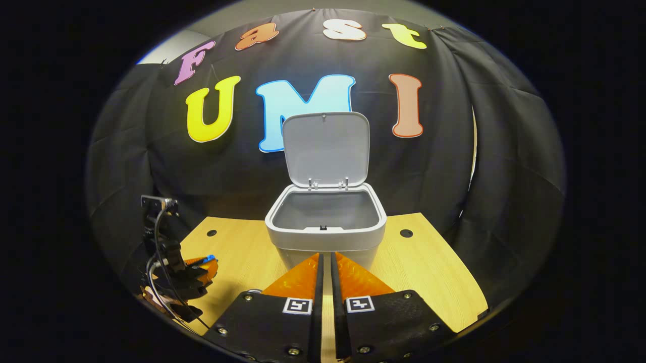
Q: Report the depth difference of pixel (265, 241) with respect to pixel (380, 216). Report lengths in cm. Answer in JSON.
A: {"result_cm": 30.9}
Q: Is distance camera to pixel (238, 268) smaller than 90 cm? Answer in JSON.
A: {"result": true}
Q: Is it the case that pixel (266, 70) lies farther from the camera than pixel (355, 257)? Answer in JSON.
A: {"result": true}
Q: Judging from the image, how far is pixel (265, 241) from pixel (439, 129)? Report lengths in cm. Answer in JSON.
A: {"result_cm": 86.3}
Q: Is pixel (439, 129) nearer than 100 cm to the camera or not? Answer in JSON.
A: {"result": true}
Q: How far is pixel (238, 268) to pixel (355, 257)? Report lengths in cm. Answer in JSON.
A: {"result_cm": 40.6}
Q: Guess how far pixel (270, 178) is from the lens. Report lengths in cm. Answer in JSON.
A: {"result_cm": 59.2}
